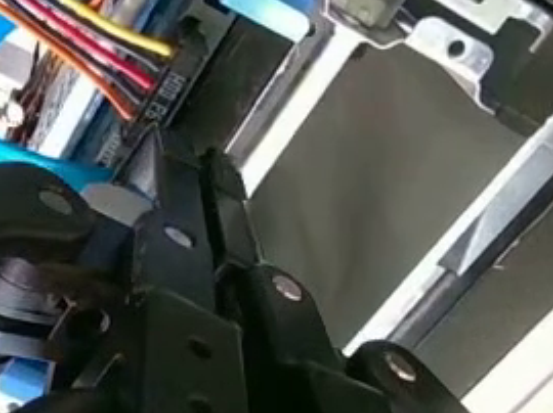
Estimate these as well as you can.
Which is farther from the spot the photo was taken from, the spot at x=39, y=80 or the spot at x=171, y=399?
spot at x=39, y=80
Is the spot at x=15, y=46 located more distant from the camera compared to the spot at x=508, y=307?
Yep.
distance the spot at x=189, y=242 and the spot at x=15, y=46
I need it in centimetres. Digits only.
20.2
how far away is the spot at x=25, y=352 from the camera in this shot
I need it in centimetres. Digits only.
11.0
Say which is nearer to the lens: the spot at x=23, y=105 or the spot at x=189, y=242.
spot at x=189, y=242
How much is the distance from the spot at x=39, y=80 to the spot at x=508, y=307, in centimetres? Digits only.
14.3
